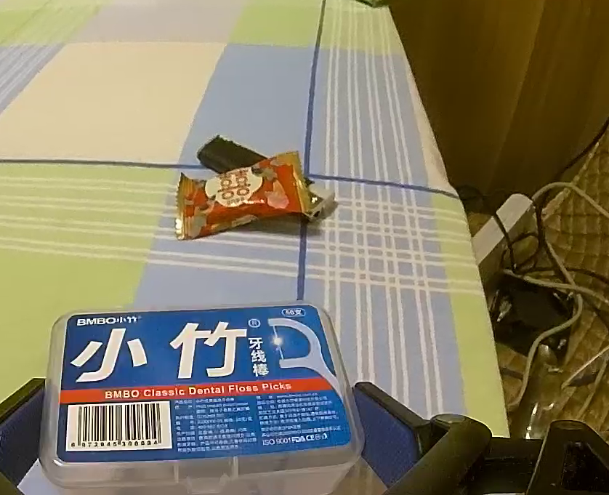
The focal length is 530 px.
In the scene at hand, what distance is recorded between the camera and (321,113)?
1.198 ft

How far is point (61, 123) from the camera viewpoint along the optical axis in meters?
0.339

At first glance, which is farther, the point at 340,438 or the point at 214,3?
the point at 214,3

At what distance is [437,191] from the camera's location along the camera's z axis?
31.7cm

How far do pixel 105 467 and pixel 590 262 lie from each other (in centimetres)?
78.6

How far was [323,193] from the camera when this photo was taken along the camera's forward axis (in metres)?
0.298

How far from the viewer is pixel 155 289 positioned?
0.810 feet

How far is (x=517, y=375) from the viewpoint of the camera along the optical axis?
0.605m

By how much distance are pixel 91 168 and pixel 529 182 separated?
79.5 cm

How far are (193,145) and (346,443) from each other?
0.247 m

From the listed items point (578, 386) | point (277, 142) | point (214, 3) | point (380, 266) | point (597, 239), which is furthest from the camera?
point (597, 239)

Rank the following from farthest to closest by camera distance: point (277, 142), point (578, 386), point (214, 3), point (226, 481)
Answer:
point (578, 386), point (214, 3), point (277, 142), point (226, 481)

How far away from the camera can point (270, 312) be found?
14.6 cm

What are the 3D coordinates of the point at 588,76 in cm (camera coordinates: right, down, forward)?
(46.3, -26.6, 75.5)

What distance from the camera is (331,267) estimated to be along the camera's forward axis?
267mm

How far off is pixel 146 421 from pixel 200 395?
0.014 metres

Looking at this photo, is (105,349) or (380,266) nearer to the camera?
(105,349)

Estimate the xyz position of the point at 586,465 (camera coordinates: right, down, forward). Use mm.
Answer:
(50, 36, 79)

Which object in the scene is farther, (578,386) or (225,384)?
(578,386)

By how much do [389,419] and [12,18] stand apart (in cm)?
55.7

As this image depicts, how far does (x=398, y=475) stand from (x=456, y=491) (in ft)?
0.111

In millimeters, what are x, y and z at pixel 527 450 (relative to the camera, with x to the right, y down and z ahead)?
(42, 36, 90)

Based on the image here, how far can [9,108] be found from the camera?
352 mm
